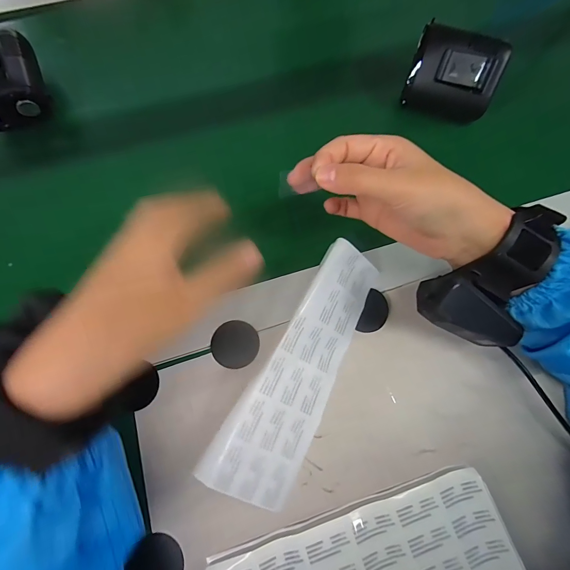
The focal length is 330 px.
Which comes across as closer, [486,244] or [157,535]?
[486,244]

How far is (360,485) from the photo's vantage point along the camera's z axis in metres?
0.239

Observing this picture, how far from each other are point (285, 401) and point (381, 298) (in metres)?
0.113

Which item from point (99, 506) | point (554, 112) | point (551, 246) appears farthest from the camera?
point (554, 112)

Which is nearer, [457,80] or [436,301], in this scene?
[436,301]

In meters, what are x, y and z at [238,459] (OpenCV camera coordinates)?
(-0.031, 0.116, 0.221)

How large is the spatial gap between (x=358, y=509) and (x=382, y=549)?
0.088 ft

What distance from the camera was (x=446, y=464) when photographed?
24.2cm

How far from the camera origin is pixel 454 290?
208 mm

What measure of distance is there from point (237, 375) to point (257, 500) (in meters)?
0.085

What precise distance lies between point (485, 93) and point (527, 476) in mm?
330

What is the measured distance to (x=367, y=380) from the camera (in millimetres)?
261

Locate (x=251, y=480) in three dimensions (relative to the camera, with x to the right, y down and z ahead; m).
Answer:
(-0.023, 0.130, 0.223)

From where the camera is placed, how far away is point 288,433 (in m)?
0.238

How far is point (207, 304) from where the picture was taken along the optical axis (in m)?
0.180

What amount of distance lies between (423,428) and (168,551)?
0.650 feet

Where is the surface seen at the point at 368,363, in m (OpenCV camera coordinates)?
(0.066, 0.062, 0.264)

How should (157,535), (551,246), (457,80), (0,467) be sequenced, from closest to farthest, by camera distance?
(0,467) → (551,246) → (157,535) → (457,80)

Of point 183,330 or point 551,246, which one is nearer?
point 183,330

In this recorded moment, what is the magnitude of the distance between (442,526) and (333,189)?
0.233 meters

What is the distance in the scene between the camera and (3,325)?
168mm

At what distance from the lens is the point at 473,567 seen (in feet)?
0.710

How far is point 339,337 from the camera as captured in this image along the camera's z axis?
0.861 feet
